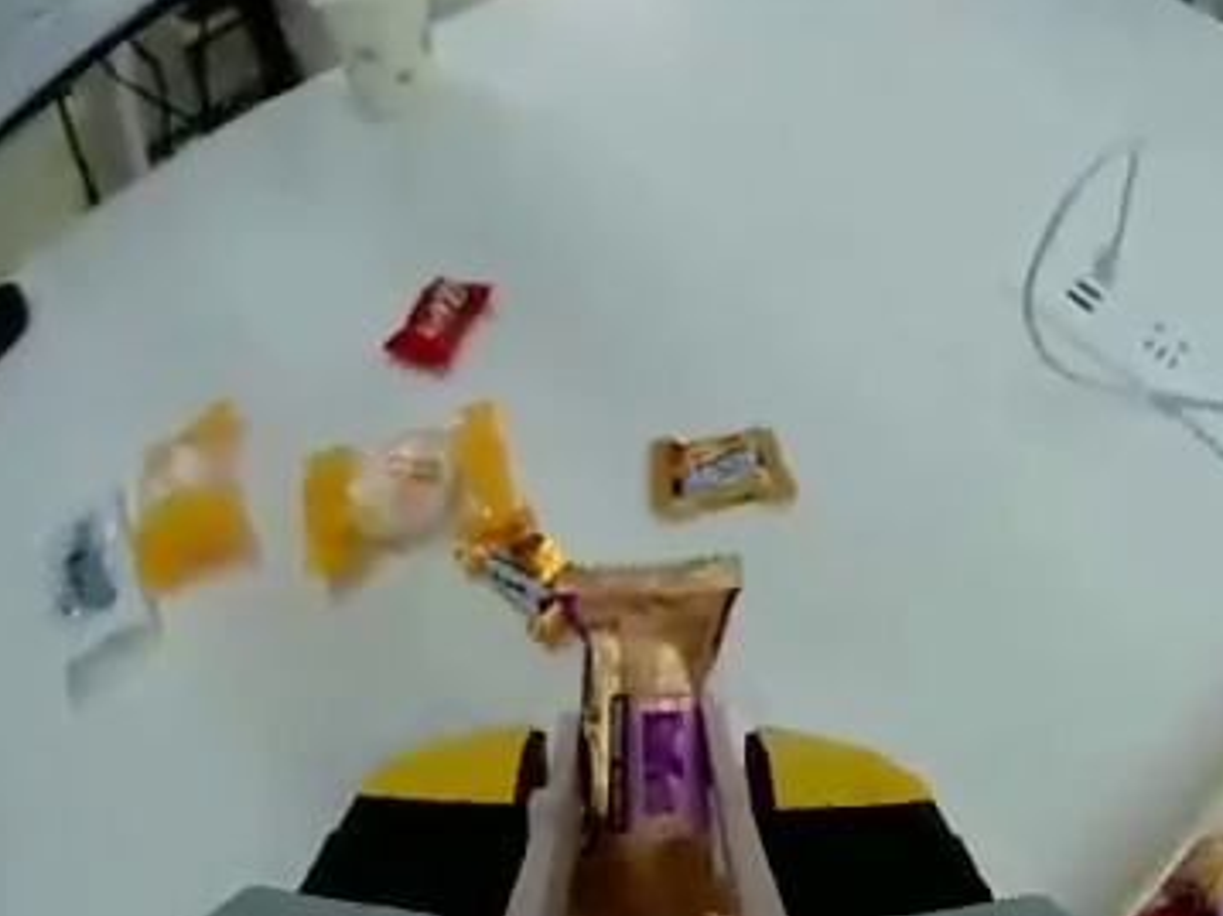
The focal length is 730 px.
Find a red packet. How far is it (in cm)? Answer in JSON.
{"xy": [449, 302], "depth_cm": 27.6}
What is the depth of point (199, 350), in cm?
29.1
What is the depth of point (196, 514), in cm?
21.4
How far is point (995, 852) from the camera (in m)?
0.15
